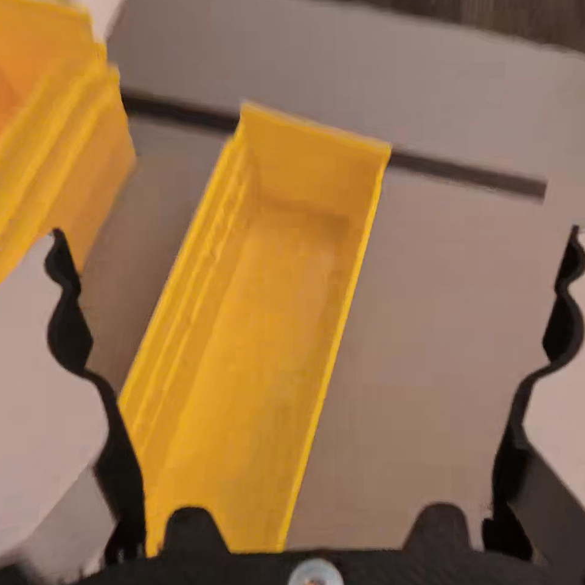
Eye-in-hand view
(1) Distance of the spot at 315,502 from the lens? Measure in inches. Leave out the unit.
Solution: 14.2
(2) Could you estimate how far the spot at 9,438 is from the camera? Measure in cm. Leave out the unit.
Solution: 7.5
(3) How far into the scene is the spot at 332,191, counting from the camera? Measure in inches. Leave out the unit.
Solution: 14.9
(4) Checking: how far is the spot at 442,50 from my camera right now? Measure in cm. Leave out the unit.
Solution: 46.3
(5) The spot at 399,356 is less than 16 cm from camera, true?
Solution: no
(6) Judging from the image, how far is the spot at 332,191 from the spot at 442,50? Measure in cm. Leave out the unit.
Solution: 22.0
